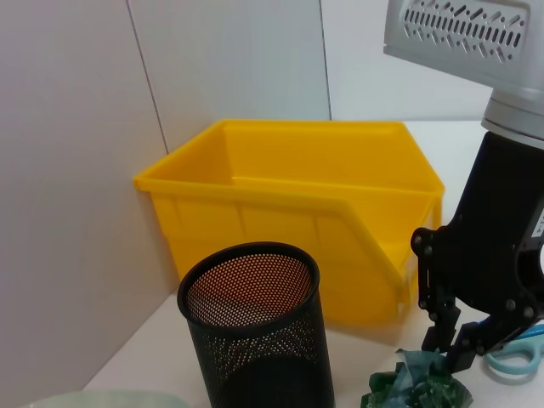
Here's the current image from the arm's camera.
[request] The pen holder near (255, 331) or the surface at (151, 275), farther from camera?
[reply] surface at (151, 275)
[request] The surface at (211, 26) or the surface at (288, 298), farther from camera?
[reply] surface at (211, 26)
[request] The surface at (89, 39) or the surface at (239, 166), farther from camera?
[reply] surface at (239, 166)
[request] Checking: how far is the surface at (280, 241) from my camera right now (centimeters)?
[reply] 38.1
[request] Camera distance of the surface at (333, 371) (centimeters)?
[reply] 36.3
